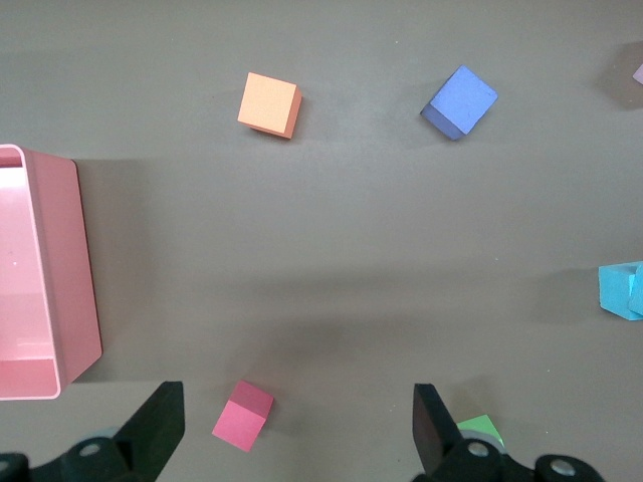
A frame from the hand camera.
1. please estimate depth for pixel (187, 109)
I'd estimate 540 mm.
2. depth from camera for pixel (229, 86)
I'd say 532 mm.
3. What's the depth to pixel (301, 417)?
596 mm.
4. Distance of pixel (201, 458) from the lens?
Roughly 616 mm.
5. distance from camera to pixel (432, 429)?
122 mm or so.
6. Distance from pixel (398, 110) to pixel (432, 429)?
Somewhere around 473 mm.
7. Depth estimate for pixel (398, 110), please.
It's 525 mm away.
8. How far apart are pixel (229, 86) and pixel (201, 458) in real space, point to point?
It's about 568 mm.
